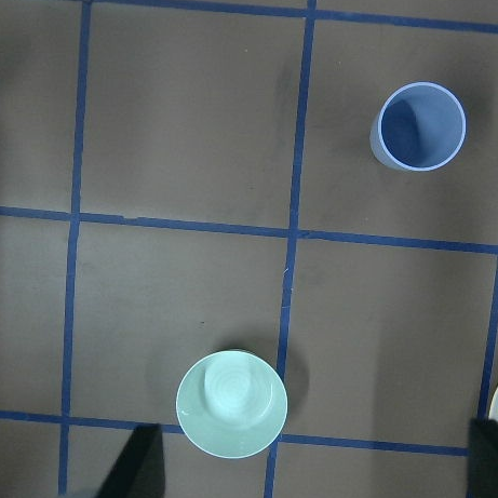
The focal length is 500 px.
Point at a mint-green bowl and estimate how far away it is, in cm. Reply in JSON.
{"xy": [231, 403], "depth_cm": 57.7}
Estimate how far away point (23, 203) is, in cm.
55.7
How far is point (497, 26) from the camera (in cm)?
53.3
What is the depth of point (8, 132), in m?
0.549
